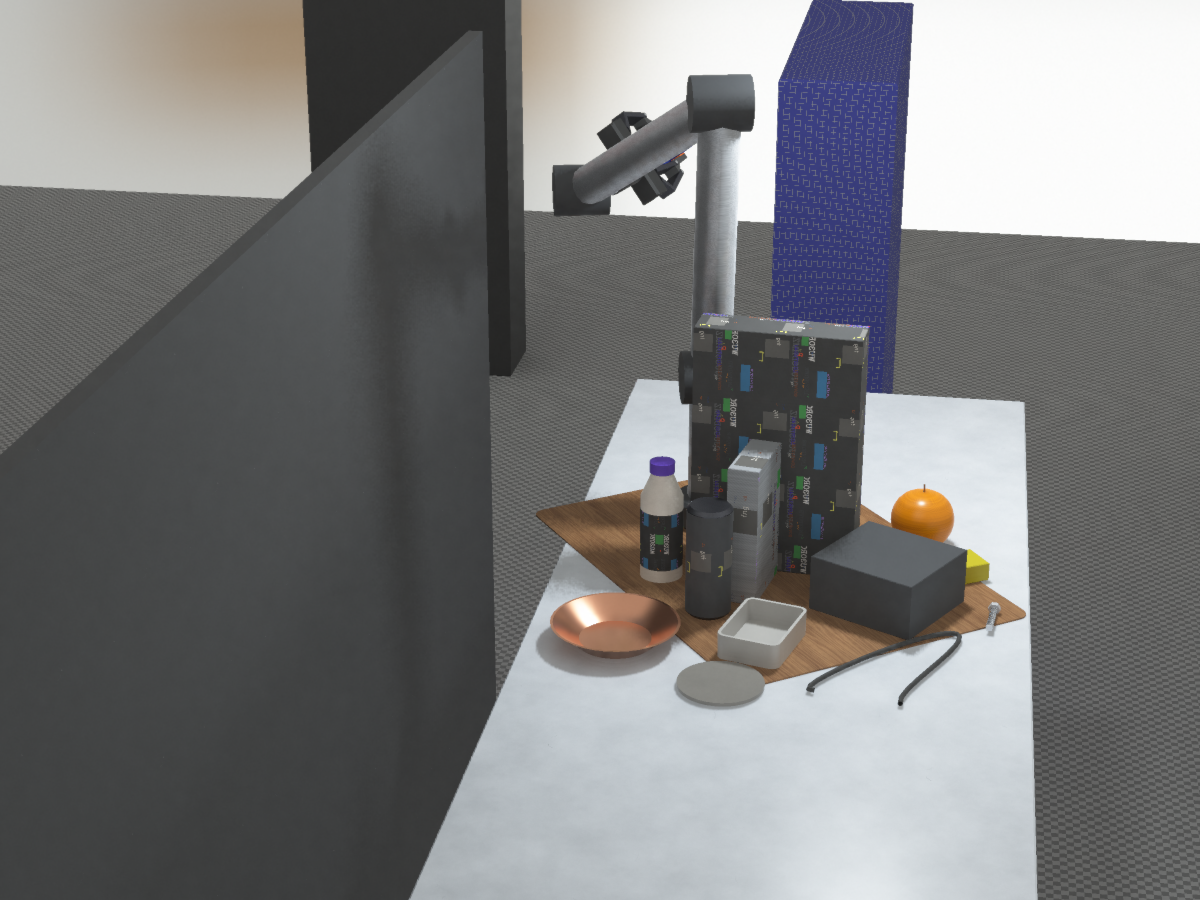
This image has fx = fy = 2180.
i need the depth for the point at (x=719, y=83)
8.1 feet
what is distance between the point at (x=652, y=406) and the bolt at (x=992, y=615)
2.5 feet
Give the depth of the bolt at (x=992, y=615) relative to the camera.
8.1 feet
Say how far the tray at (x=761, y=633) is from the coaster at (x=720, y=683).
0.4 feet
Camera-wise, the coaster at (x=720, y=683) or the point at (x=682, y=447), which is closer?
the coaster at (x=720, y=683)
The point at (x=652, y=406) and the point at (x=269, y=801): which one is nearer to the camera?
the point at (x=269, y=801)
